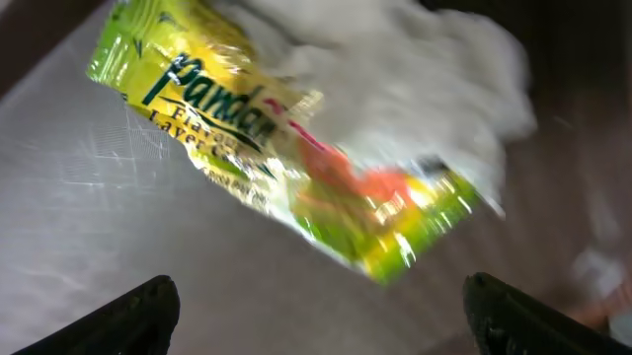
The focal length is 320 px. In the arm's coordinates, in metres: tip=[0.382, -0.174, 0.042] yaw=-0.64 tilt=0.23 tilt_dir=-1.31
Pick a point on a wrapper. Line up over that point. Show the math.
Wrapper: pixel (295, 148)
Going straight down, the gripper lands at: (301, 225)
Gap right in the picture ~ 0.000 m
Gap up in the picture ~ 0.027 m
Picture right, in the arm's axes = (cos(yaw), sin(yaw)) = (cos(-0.64), sin(-0.64)) = (0.802, -0.597)
Picture up, in the arm's axes = (-sin(yaw), cos(yaw)) = (0.597, 0.802)
Move = gap right * picture right + gap up * picture up = 0.000 * (0.802, -0.597) + 0.027 * (0.597, 0.802) = (0.016, 0.022) m
New position = tip + move = (0.382, -0.174) + (0.016, 0.022) = (0.398, -0.152) m
Distance to move = sqrt(0.016**2 + 0.022**2) = 0.027 m
Already lined up (within 0.02 m)? 0.027 >= 0.02, so no
